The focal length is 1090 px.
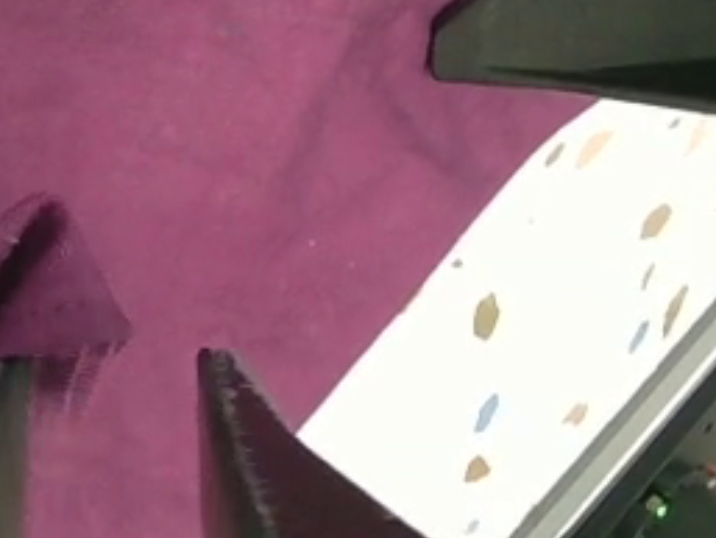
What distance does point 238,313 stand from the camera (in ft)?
0.78

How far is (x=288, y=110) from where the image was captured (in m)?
0.22

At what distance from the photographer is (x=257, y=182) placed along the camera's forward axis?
222 millimetres

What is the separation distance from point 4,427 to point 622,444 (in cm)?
39.7

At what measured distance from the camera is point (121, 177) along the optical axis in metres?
0.19

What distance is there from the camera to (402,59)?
24.4 cm

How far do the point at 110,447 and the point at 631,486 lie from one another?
0.33 meters

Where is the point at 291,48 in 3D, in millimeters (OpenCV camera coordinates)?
(-13, -42, 206)

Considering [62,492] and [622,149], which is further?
[622,149]

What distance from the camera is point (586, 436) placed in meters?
0.46

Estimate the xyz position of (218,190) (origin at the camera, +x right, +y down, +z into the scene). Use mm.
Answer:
(-28, -15, 215)

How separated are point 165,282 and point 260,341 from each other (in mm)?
38

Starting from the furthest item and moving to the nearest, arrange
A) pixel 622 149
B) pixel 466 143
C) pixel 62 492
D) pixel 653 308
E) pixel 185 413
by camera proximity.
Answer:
pixel 653 308 → pixel 622 149 → pixel 466 143 → pixel 185 413 → pixel 62 492

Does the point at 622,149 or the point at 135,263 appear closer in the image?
the point at 135,263

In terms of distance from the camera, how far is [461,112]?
0.27 metres

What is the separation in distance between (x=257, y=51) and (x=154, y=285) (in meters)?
0.05

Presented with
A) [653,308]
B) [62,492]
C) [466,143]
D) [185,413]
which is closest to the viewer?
[62,492]

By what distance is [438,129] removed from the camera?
26.7 centimetres

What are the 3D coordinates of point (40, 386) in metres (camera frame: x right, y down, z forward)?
(-0.050, 0.019, 0.168)

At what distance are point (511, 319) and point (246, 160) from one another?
6.31 inches

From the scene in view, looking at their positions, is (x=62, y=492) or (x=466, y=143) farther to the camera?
(x=466, y=143)

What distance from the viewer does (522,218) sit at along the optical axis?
0.33 m

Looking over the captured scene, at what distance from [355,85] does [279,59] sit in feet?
0.10
